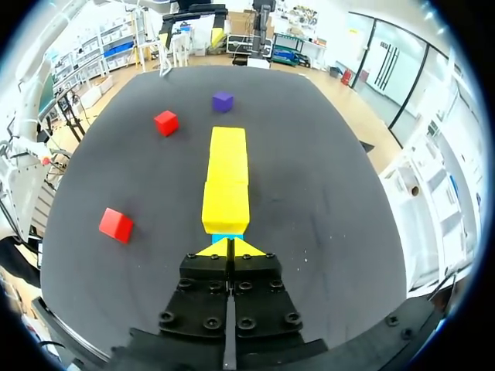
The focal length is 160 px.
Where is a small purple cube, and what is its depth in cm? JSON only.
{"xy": [222, 100], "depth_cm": 28.9}
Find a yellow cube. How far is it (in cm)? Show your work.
Pixel: (226, 200)
Edges: (203, 207), (248, 207)
Size in pixels = 248 - 203 = 45 px
Real size ≈ 2.8 cm
Depth = focal length · real size / size in pixels = 160 · 2.8 / 45 = 10.0 cm
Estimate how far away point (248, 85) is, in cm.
39.0
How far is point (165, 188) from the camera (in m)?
0.205
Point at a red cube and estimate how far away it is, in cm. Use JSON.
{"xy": [167, 121], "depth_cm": 24.3}
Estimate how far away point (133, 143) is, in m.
0.248
